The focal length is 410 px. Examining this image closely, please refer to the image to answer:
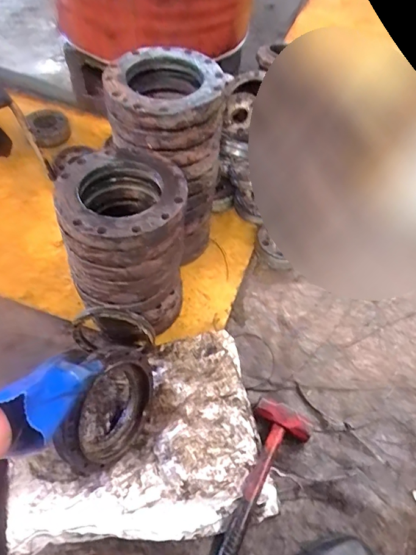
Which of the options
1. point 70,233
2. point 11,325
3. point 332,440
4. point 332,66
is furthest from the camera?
point 332,66

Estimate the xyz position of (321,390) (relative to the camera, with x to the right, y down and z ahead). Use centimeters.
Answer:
(22.8, 22.5, 81.2)

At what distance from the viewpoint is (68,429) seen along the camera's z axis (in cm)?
61.3

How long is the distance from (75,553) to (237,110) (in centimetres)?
100.7

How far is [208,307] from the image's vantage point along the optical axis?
89.9 cm

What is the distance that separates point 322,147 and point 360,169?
11.5cm

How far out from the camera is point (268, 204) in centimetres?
100.0

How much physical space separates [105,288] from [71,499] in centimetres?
34.6

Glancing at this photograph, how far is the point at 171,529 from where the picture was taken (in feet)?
2.121

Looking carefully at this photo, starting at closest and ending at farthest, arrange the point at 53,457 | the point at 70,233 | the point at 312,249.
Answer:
the point at 70,233
the point at 53,457
the point at 312,249

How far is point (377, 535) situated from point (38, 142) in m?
1.124

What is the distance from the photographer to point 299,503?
70.5 centimetres

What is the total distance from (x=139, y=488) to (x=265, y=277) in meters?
0.515

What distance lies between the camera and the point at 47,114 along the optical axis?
3.931 feet

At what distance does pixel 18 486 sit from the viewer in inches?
25.55

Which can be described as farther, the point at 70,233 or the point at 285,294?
the point at 285,294

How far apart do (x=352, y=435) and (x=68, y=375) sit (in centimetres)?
54.0

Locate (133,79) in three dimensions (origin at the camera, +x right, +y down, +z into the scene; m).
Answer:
(-0.128, -0.342, 0.702)

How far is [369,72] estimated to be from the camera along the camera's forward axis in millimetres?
1370

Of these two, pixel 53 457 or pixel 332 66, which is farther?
pixel 332 66

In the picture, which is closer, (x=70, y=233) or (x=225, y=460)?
(x=70, y=233)

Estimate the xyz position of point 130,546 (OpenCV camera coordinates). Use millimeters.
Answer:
(-126, 437, 658)

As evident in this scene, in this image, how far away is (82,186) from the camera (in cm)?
64.8
